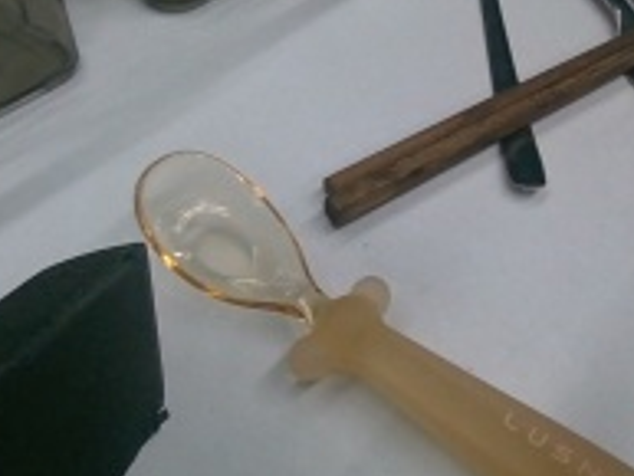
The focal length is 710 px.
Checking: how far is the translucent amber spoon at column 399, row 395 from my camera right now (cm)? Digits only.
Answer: 13.8
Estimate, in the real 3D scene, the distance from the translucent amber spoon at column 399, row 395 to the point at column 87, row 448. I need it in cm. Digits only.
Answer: 7.3
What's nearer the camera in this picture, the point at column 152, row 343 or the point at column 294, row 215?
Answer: point at column 152, row 343
